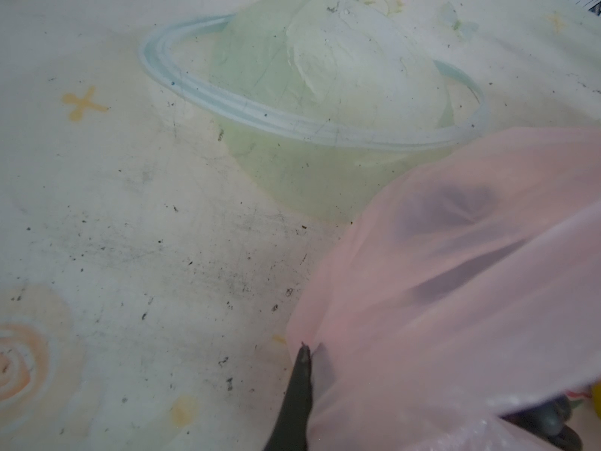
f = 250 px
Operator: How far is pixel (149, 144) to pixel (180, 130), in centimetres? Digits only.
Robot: 1.9
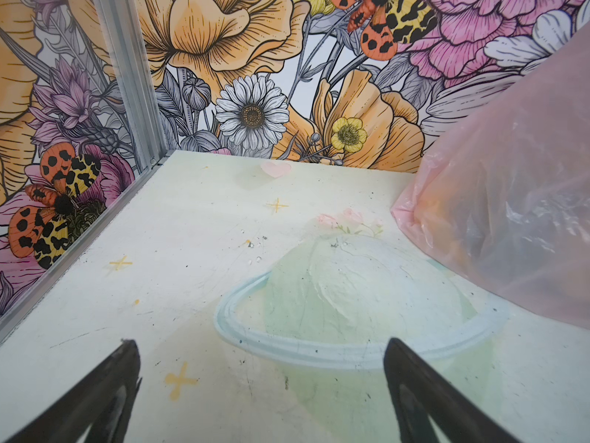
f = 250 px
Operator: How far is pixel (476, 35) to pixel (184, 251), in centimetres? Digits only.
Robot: 44.9
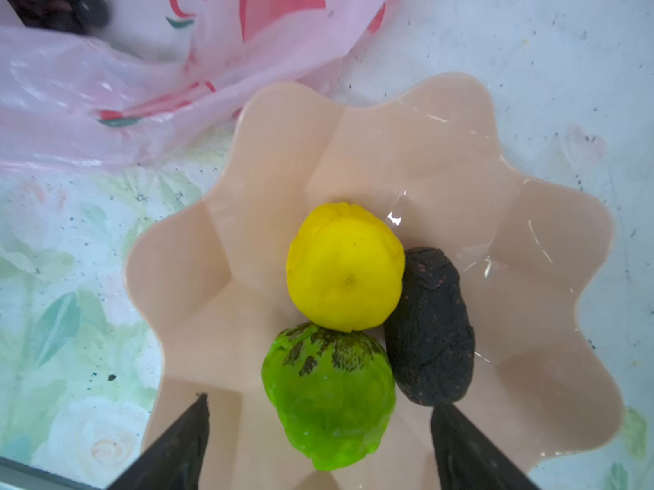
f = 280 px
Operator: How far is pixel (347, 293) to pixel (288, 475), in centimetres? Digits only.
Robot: 11.4
